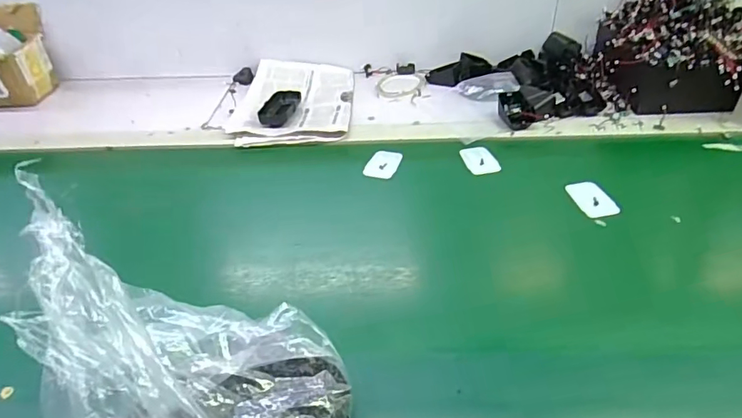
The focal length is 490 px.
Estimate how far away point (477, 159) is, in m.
0.719
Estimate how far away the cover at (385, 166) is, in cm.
72.6
